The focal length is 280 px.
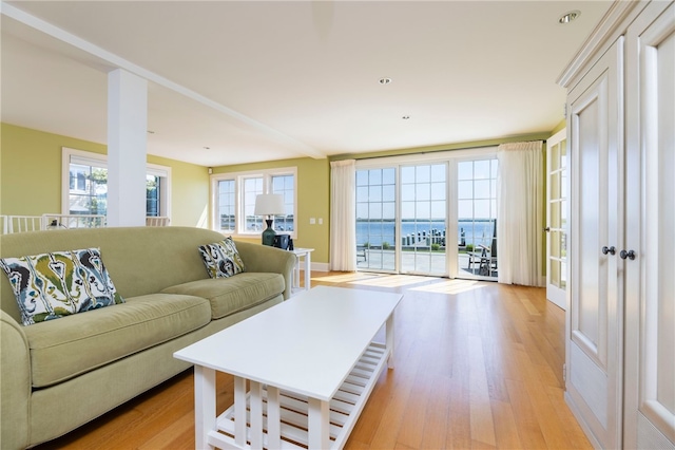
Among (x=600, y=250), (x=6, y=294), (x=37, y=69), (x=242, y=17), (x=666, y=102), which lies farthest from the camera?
(x=37, y=69)

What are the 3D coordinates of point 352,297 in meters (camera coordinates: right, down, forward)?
(0.11, 0.51, 1.97)

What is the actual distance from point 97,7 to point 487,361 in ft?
11.3

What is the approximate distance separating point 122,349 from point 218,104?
267 centimetres

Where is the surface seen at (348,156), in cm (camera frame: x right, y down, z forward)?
(22, -134, 550)

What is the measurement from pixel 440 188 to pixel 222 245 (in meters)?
3.71

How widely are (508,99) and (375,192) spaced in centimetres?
269

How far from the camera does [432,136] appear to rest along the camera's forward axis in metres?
4.36

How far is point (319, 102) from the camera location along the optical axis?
3.14 meters

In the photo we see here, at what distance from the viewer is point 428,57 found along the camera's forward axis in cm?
225

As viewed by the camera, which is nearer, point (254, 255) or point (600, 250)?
point (600, 250)

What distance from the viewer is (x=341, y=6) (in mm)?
1728

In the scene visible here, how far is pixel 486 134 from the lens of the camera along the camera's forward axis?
427 centimetres

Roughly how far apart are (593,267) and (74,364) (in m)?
2.31

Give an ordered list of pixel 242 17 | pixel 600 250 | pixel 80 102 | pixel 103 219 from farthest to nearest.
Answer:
pixel 103 219, pixel 80 102, pixel 242 17, pixel 600 250

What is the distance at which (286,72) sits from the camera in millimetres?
2486

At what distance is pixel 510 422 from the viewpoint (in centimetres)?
136

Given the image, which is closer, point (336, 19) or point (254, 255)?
point (336, 19)

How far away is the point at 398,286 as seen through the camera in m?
4.21

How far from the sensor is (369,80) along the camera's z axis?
8.64 ft

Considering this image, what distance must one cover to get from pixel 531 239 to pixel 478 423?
3.66 metres

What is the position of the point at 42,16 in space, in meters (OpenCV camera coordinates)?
(-1.91, -1.35, 1.81)

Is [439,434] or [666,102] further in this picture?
[439,434]
